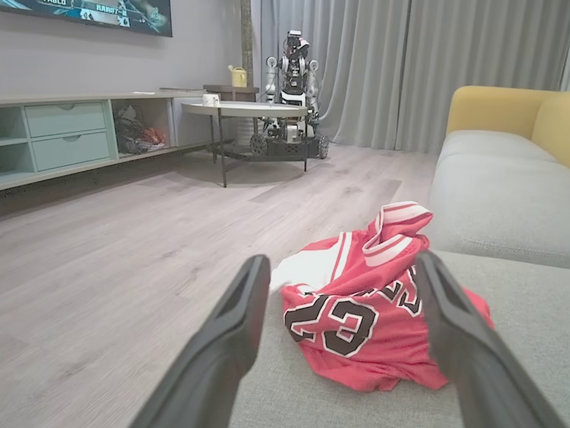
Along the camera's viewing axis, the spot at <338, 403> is 0.30 m out.
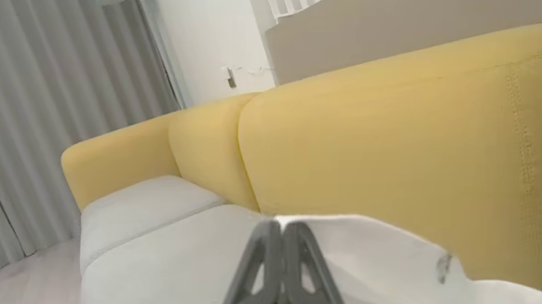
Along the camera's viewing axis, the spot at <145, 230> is 1.48 m out.
